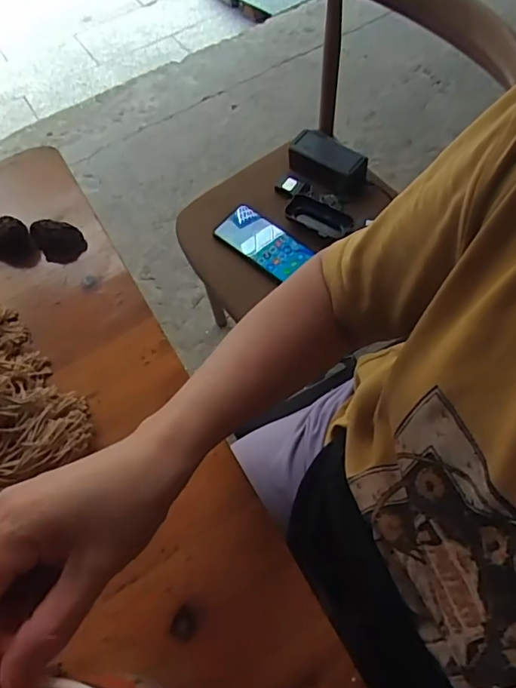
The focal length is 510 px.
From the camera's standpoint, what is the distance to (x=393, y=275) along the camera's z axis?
0.32 metres

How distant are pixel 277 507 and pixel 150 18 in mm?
1906

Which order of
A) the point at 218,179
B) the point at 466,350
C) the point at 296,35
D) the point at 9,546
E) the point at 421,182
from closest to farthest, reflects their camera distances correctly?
the point at 9,546 < the point at 466,350 < the point at 421,182 < the point at 218,179 < the point at 296,35

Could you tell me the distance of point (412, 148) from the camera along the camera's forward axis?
1.36 metres

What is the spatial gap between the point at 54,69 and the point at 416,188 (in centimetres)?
190.1

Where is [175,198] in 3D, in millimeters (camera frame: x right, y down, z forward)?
(-219, -386, 1341)

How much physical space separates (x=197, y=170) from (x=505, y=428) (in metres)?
1.20

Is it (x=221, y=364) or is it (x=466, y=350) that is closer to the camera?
(x=466, y=350)

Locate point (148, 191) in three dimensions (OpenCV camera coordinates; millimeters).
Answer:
(-291, -403, 1338)

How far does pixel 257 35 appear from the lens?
1490 mm

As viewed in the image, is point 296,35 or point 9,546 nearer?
point 9,546

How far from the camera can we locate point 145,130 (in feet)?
4.67

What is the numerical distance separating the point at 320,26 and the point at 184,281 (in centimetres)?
88.3

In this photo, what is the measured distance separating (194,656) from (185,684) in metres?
0.02

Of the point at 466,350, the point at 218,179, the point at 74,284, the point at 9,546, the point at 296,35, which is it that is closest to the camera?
the point at 9,546

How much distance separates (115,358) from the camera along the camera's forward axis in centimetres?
42.7

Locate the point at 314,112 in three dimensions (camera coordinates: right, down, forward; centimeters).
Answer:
(15.8, -64.9, 141.8)

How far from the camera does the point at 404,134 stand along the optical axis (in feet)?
4.66

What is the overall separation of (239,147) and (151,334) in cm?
112.4

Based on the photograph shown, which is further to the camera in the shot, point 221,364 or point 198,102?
point 198,102

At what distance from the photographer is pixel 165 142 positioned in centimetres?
140.2

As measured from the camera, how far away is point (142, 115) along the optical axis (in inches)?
57.29

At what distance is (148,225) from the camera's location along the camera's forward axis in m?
1.34
